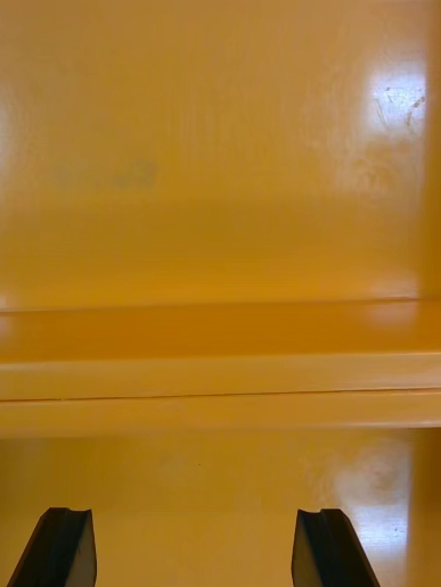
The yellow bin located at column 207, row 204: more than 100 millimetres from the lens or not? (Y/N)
Y
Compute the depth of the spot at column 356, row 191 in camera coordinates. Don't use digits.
two hundred sixteen millimetres
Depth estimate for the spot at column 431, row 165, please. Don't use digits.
two hundred fifteen millimetres
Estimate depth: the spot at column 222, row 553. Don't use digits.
two hundred fifty-five millimetres
